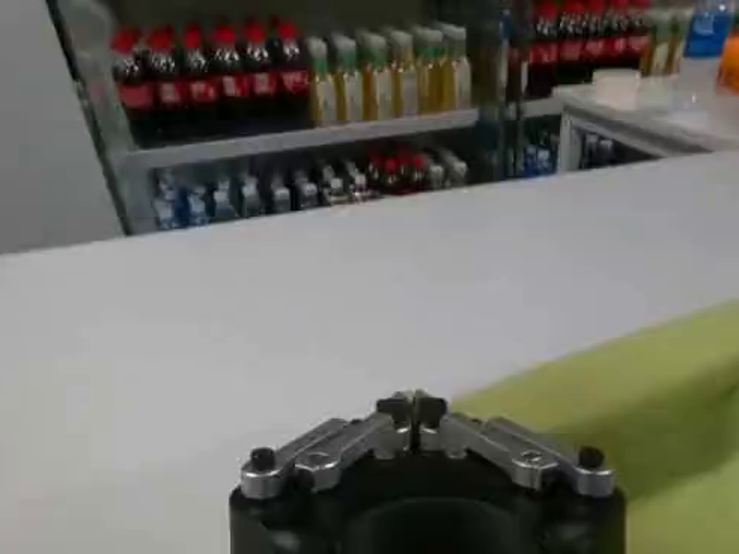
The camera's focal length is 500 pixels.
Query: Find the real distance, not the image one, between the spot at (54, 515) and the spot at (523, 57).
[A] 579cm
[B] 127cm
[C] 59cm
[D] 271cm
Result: [B] 127cm
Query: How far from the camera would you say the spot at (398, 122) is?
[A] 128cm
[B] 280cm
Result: [A] 128cm
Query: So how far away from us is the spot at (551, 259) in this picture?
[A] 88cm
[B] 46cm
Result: [B] 46cm
